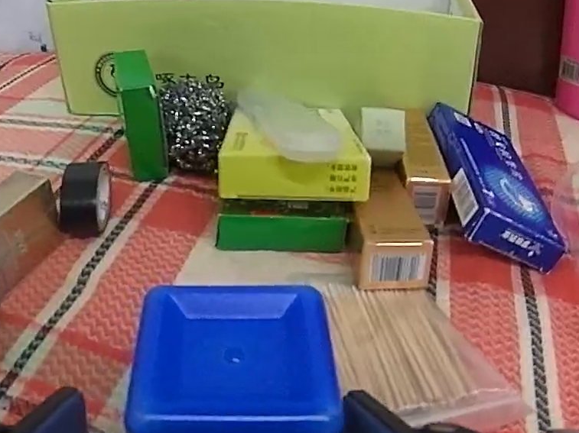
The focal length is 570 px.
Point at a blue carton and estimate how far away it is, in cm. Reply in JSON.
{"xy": [232, 414], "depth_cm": 11.5}
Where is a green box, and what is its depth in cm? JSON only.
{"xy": [308, 28], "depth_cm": 31.5}
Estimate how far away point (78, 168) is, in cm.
28.1
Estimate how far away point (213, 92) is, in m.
0.330
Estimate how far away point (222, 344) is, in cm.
13.8
